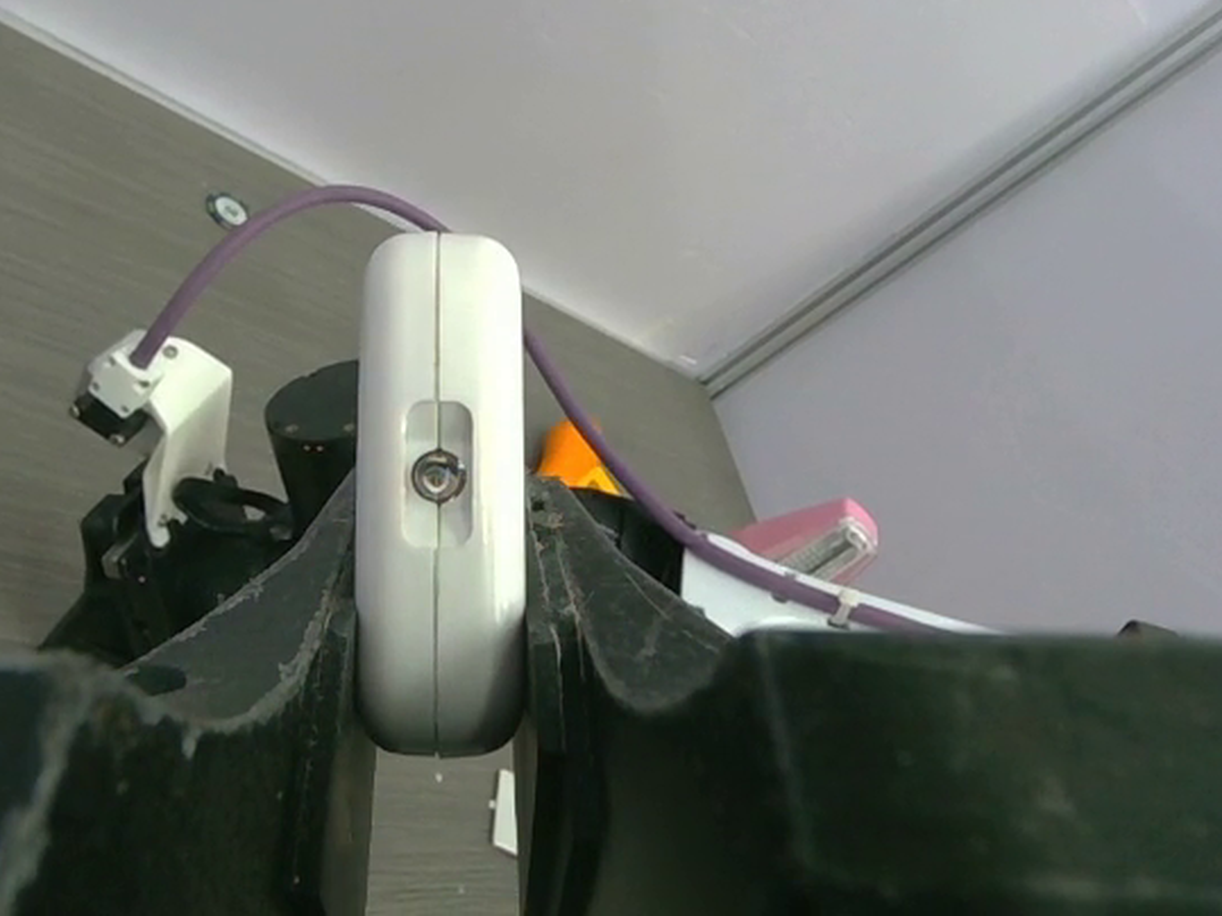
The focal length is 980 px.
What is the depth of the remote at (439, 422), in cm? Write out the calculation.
Physical span ≈ 5.3 cm
Edges: (439, 234), (439, 756)
Span in pixels = 756 − 234 = 522 px
Distance from the camera = focal length × physical span ÷ span in pixels = 980 × 5.3 ÷ 522 = 10.0 cm
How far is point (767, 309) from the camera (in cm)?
116.0
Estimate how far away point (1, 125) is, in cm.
65.1
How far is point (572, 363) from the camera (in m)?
1.008
